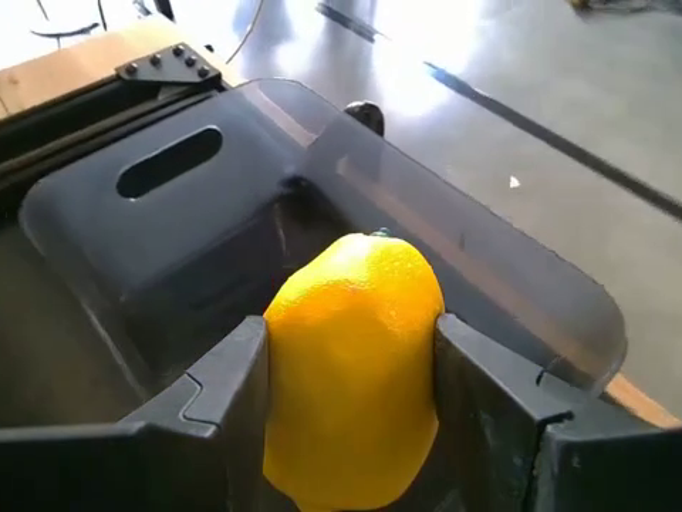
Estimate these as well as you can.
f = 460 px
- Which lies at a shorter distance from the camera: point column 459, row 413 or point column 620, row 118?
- Point column 459, row 413 is the nearer one.
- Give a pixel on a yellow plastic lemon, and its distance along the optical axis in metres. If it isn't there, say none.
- column 354, row 361, 0.09 meters
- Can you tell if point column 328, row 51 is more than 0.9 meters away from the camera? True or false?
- true
